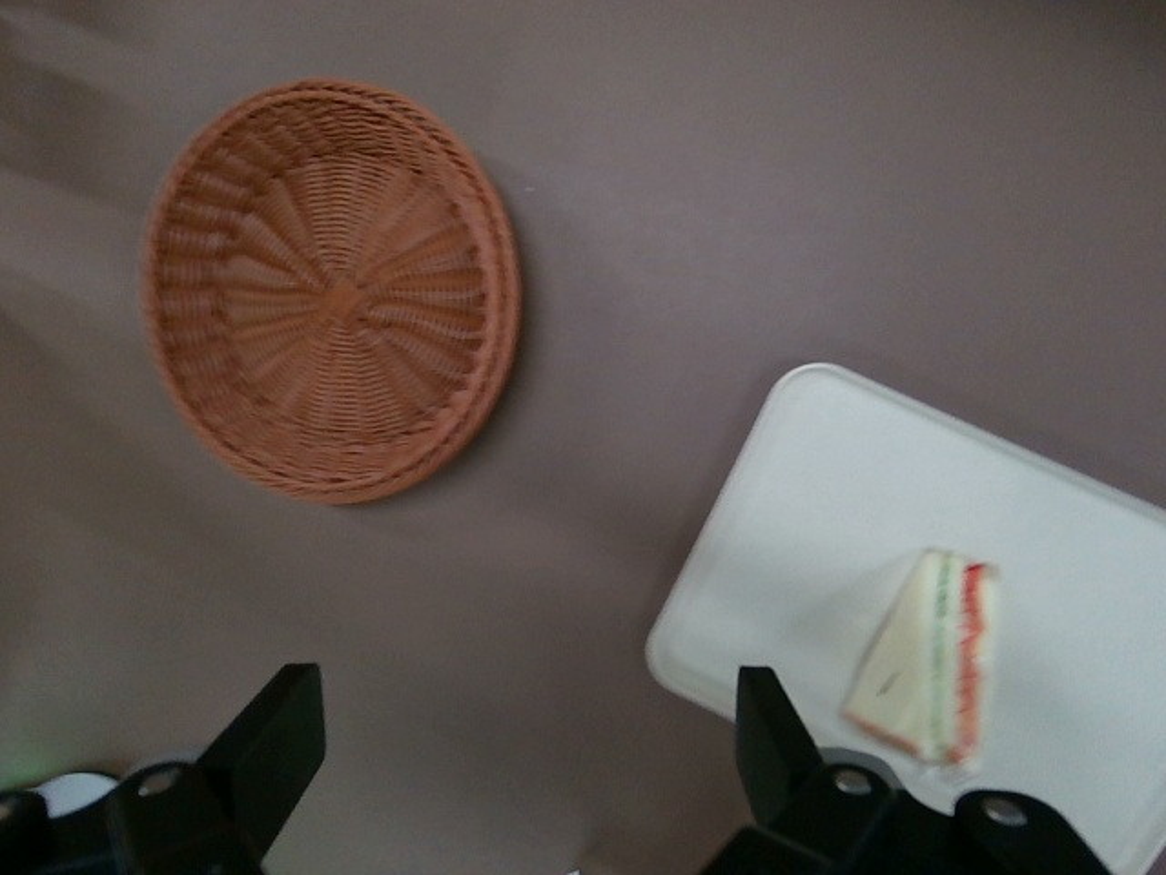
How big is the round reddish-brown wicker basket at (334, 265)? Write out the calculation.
Actual size ≈ 29.0 cm
Edges: (331, 81), (331, 502)
Apparent size = 502 - 81 = 421 px
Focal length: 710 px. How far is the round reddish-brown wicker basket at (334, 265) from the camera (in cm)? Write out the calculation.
Distance = focal length · actual size / apparent size = 710 · 29.0 / 421 = 48.9 cm
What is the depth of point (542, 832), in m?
0.58
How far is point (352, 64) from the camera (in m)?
0.53
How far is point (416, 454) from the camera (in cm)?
50.1
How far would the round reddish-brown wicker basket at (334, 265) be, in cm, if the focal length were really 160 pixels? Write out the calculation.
Distance = focal length · actual size / apparent size = 160 · 29.0 / 421 = 11.0 cm
